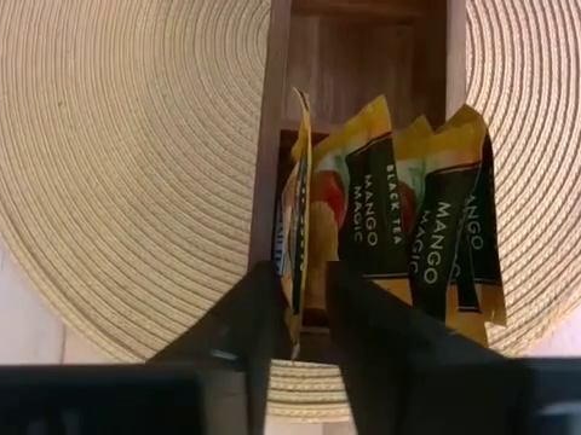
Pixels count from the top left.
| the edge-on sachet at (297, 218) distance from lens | 4.5 inches. |
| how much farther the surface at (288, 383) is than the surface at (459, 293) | 2.6 inches. |
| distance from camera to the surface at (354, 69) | 8.0 inches. |
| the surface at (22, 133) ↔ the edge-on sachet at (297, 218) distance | 6.4 inches. |
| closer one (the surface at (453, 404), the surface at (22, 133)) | The surface at (453, 404). |
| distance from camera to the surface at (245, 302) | 3.1 inches. |
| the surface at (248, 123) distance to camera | 7.8 inches. |
